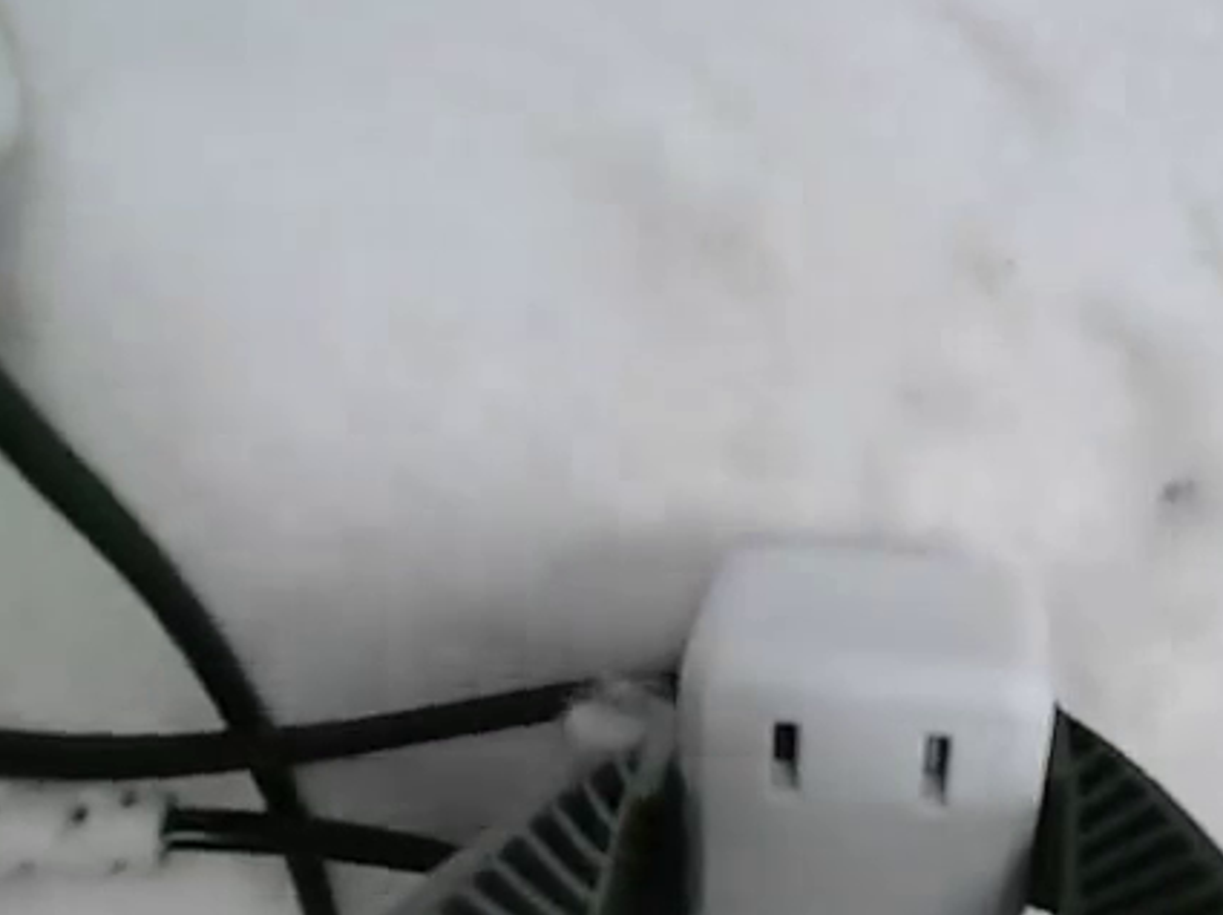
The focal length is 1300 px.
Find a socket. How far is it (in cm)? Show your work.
Location: (861, 844)
Edges: (689, 815), (1037, 815)
Span in pixels = 1037 − 689 = 348 px
Actual span ≈ 3.1 cm
Distance = focal length × actual span / span in pixels = 1300 × 3.1 / 348 = 11.6 cm
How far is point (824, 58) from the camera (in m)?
0.114
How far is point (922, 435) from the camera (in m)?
0.128
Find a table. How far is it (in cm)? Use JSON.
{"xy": [1178, 182], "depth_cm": 11.9}
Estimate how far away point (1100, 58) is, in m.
0.114
